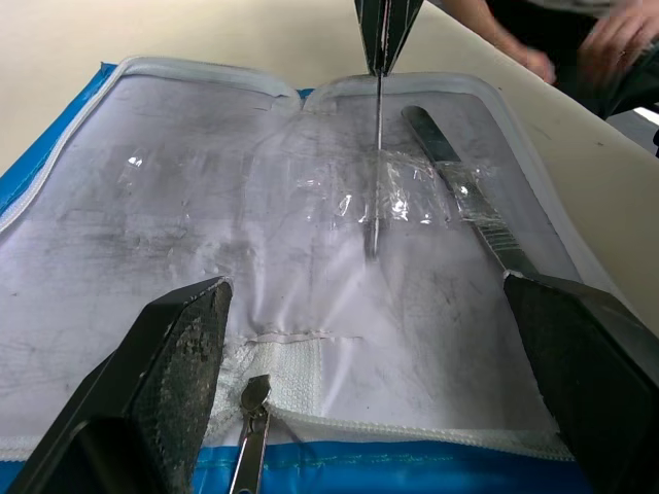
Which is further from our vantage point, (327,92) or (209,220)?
(327,92)

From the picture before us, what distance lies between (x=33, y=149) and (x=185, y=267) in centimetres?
9.1

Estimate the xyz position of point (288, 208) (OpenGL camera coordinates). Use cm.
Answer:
(-1.3, 1.1, -12.2)

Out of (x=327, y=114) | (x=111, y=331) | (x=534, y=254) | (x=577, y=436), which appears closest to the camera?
(x=577, y=436)

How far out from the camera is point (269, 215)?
119mm

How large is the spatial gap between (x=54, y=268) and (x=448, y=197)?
0.372 ft

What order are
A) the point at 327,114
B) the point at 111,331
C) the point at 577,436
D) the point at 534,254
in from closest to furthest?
the point at 577,436 → the point at 111,331 → the point at 534,254 → the point at 327,114

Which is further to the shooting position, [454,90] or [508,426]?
[454,90]

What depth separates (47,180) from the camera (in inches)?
5.09

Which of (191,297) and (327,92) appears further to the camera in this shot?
(327,92)

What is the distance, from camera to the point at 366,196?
12.7 centimetres

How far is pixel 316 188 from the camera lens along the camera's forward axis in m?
0.128

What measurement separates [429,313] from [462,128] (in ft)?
0.295

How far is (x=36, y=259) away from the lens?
0.106 meters

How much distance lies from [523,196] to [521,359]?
0.061 metres

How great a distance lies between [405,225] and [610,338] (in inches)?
2.51

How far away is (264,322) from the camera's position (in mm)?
96

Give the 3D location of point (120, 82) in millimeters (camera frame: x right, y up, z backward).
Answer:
(-94, 73, -179)

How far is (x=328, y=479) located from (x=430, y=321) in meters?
0.042

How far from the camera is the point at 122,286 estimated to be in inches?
3.96

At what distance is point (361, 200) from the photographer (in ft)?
0.413

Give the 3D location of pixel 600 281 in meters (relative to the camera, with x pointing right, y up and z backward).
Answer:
(0.072, -0.009, -0.107)

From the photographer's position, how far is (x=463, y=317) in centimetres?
9.8
